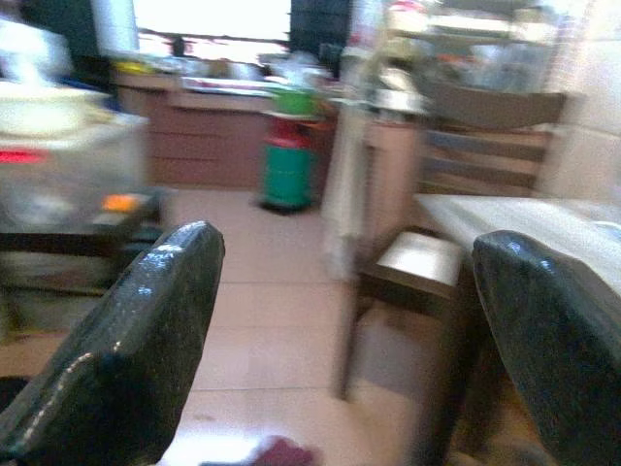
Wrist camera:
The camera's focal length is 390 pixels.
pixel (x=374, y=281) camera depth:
860 millimeters
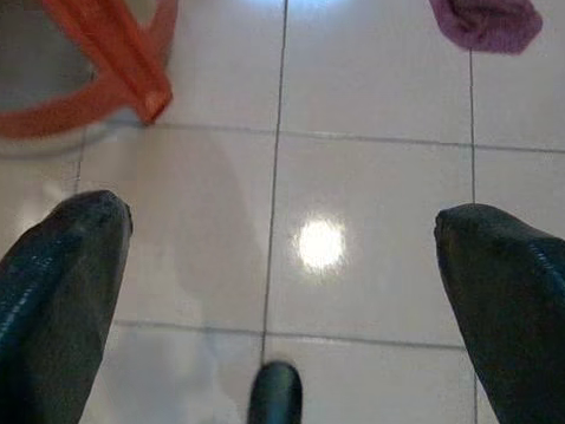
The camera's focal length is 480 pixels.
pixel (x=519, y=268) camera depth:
75 millimeters
